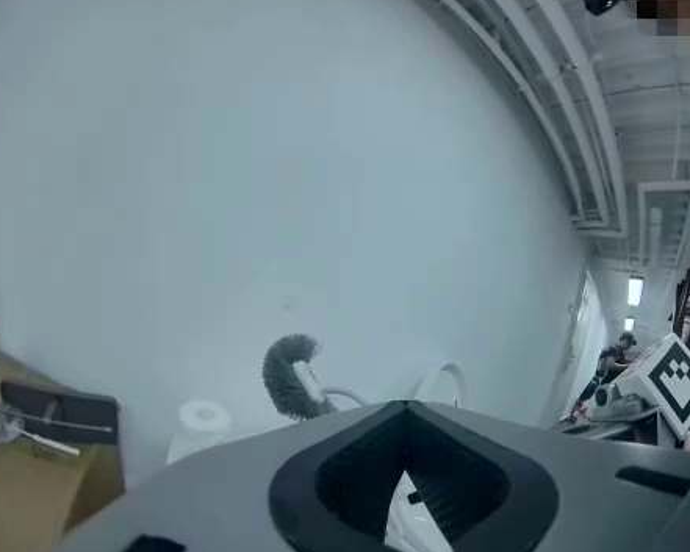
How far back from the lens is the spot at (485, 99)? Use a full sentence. The camera is separated from the spot at (485, 99) by 95.4cm.
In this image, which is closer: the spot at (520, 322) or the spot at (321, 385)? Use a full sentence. When the spot at (520, 322) and the spot at (321, 385) are compared by distance to the camera, the closer is the spot at (321, 385).
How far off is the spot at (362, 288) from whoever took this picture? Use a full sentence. Looking through the camera, the spot at (362, 288) is about 76.6cm away.
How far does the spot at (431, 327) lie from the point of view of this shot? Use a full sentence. The spot at (431, 327) is at a depth of 89.7cm.
